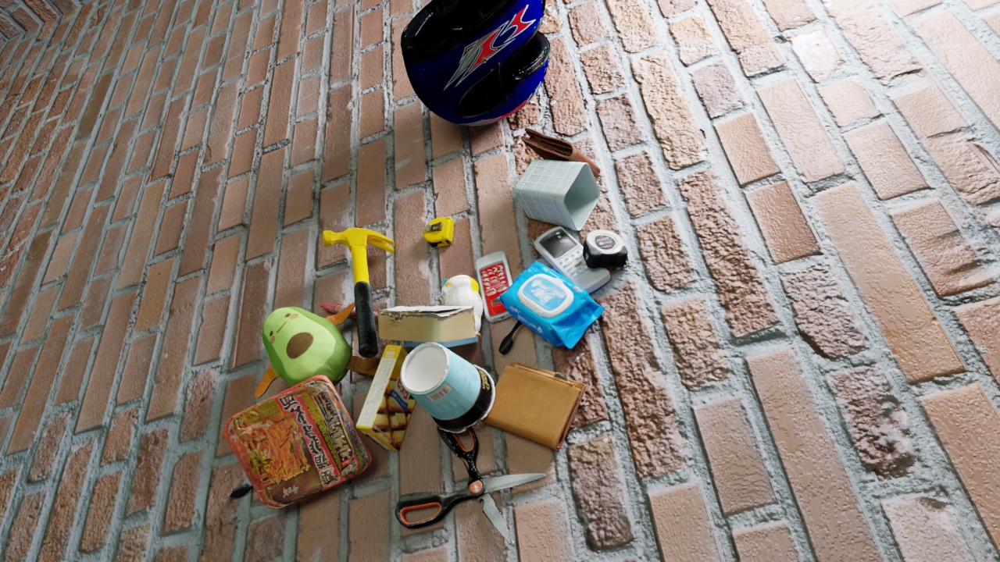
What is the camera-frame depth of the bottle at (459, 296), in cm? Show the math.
Opposite edges: (444, 280), (478, 335)
Actual size across the line of sight ≈ 10.5 cm
Size in the image = √((478 − 444)² + (335 − 280)²) = 65 px
Focal length ≈ 720 px
Depth = focal length × actual size ÷ size in the image = 720 × 10.5 ÷ 65 = 116.3 cm
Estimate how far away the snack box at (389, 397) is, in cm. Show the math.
Opposite edges: (406, 350), (372, 439)
Actual size across the line of sight ≈ 14.7 cm
Size in the image = √((406 − 372)² + (439 − 350)²) = 95 px
Depth = focal length × actual size ÷ size in the image = 720 × 14.7 ÷ 95 = 111.4 cm
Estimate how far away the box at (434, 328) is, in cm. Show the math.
Opposite edges: (378, 326), (475, 326)
Actual size across the line of sight ≈ 15.3 cm
Size in the image = 475 − 378 = 97 px
Depth = focal length × actual size ÷ size in the image = 720 × 15.3 ÷ 97 = 113.6 cm
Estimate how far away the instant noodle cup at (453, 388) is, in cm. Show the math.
Opposite edges: (416, 346), (482, 420)
Actual size across the line of sight ≈ 14.3 cm
Size in the image = √((482 − 416)² + (420 − 346)²) = 99 px
Depth = focal length × actual size ÷ size in the image = 720 × 14.3 ÷ 99 = 104.0 cm
